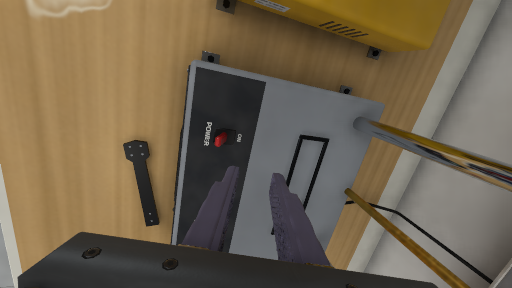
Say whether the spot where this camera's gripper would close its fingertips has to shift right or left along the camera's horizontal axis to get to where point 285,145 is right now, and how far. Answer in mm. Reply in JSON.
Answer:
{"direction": "right", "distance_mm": 42}

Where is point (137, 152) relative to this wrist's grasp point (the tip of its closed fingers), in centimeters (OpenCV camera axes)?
(-16.9, -2.5, 8.7)

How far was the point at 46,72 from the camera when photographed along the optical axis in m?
0.24

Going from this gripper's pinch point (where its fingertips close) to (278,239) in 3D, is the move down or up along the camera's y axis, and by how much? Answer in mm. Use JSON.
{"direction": "down", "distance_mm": 23}

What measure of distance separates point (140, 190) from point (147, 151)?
0.220 feet

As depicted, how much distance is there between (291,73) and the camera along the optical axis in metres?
0.32

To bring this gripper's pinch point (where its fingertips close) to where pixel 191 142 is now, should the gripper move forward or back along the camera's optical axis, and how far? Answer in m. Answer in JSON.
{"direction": "forward", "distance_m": 0.037}

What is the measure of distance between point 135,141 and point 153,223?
14.7 centimetres

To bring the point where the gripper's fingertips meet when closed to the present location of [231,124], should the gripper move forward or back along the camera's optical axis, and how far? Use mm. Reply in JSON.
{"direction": "forward", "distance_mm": 41}

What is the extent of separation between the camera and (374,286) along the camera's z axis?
0.222 feet

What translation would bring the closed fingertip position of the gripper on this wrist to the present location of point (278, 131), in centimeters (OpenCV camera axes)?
(3.1, -5.4, 6.2)

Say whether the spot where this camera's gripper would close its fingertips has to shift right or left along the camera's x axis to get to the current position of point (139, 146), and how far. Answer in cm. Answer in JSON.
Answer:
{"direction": "left", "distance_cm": 16.5}

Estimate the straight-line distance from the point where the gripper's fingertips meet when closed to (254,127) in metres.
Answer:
0.08

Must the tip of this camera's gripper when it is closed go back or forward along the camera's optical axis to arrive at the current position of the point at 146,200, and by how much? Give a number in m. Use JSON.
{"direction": "forward", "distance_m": 0.116}

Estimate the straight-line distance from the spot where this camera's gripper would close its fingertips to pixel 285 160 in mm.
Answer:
93

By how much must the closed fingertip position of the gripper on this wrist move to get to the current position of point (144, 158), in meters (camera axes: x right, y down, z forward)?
(-0.162, -0.016, 0.092)

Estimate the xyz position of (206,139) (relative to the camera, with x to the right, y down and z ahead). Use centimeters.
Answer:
(-6.0, -0.5, 24.5)

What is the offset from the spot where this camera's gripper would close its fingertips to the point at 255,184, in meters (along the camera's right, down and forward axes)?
(0.001, 0.020, 0.082)

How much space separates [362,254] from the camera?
54.2 centimetres
